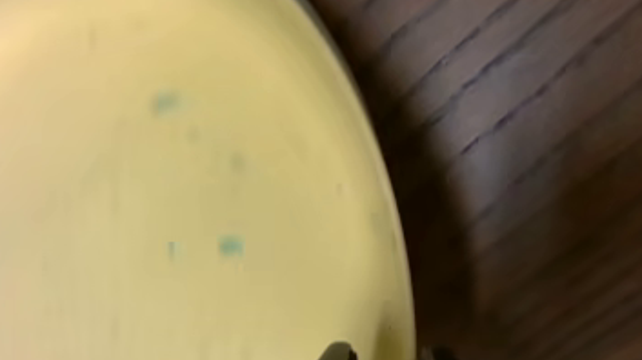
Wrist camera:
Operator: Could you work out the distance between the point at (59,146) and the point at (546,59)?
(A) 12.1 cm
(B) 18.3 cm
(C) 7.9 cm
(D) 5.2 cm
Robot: (A) 12.1 cm
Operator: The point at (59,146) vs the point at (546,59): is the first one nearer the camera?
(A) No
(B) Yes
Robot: (A) No
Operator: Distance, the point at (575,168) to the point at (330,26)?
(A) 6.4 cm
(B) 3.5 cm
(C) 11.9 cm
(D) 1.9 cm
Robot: (A) 6.4 cm
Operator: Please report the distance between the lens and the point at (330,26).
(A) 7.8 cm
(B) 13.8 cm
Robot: (B) 13.8 cm
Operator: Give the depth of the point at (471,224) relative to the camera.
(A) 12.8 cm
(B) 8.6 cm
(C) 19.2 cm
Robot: (A) 12.8 cm
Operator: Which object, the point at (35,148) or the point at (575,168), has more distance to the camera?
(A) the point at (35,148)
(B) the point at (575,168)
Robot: (A) the point at (35,148)
